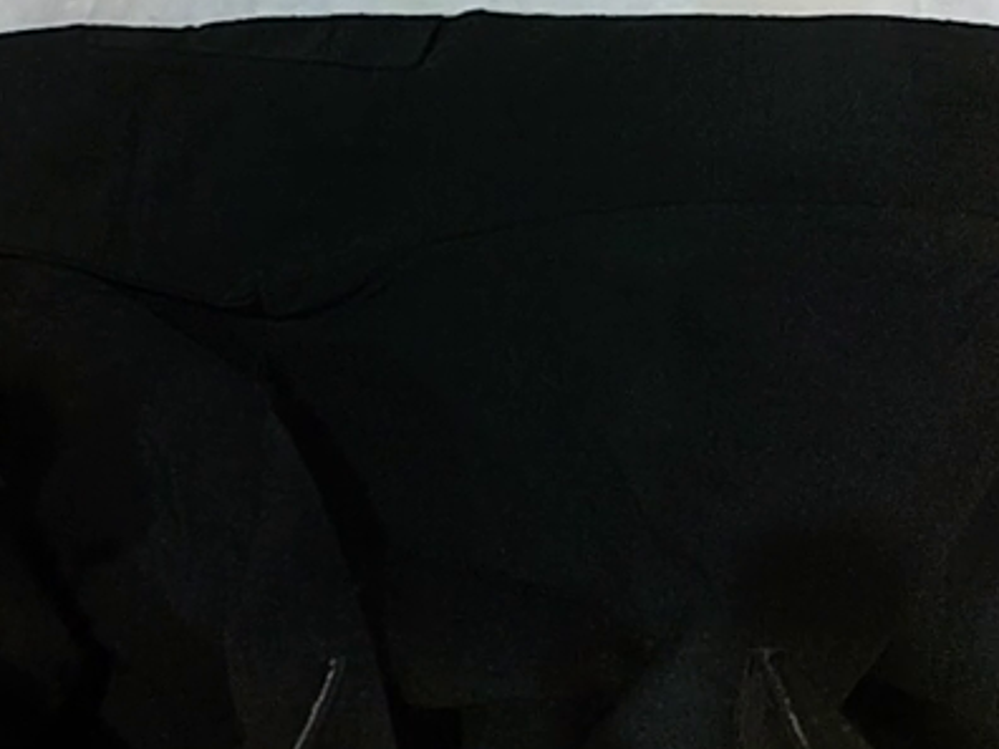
How far does the TCP still need to travel forward to reach the level of the large plain black cloth garment at [571, 440]?
That'd be 4.3 inches.
Give the lateral move that would center the gripper on the large plain black cloth garment at [571, 440].
It's 0.3 inches to the right.
